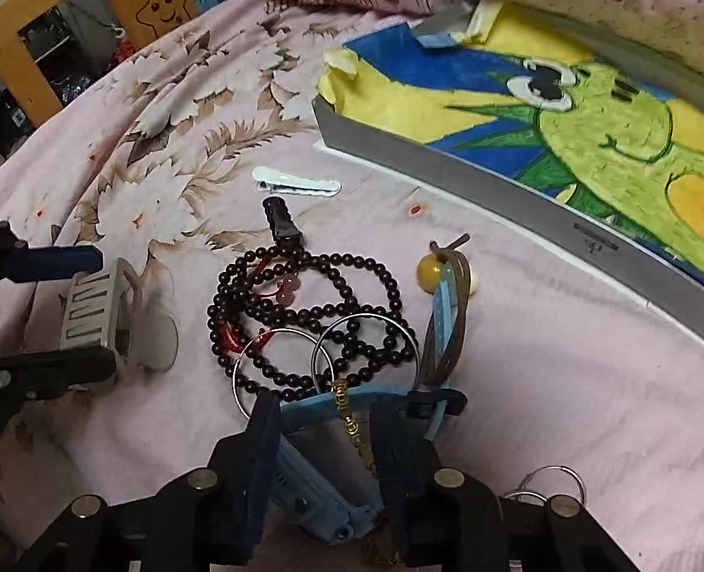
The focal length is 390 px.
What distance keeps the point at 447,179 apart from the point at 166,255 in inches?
6.43

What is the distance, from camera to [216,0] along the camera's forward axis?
1230mm

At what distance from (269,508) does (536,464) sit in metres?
0.102

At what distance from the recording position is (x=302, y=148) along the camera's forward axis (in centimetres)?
24.7

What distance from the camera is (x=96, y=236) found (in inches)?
9.39

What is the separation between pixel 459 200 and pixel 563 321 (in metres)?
0.083

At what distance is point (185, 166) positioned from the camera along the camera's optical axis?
259mm

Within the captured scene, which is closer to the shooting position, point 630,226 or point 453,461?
point 453,461

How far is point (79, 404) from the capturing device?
0.158 metres

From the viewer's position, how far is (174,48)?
0.377 meters

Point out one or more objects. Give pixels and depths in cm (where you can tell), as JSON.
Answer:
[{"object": "wooden bed rail", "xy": [26, 79], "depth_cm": 29.9}, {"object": "dark bead necklace", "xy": [306, 302]}, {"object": "blue watch", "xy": [318, 493], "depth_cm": 10.4}, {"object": "gold chain", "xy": [350, 423]}]

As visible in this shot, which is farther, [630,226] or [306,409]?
[630,226]

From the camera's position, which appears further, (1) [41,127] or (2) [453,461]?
(1) [41,127]

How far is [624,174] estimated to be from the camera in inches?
7.43

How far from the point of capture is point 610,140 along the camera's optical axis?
0.205 meters

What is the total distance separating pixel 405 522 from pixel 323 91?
0.229 m

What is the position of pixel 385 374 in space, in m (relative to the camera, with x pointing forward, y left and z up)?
(0.154, -0.014, -0.035)

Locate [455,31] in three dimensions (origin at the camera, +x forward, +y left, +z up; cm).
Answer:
(28.6, -9.6, 22.7)
